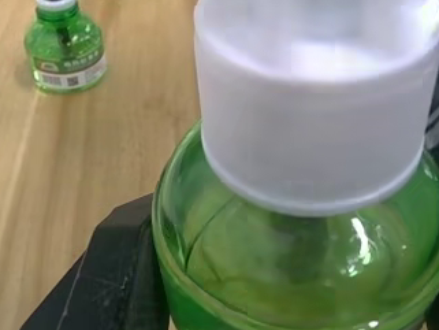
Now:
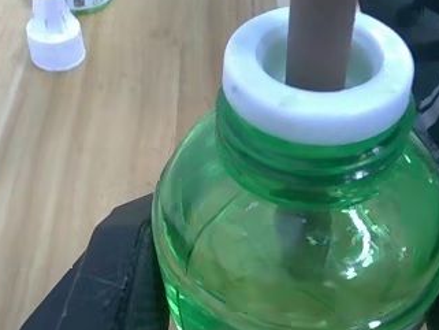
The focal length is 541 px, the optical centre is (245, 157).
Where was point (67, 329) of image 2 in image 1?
on the gripper
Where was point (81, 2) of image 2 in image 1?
[74, 81]
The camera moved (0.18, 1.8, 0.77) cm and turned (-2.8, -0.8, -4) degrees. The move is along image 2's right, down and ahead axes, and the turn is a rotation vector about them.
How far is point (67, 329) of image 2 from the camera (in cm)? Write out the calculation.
Match in image 1: it moves with the camera, so can't triangulate
Estimated depth ≈ 6.2 cm
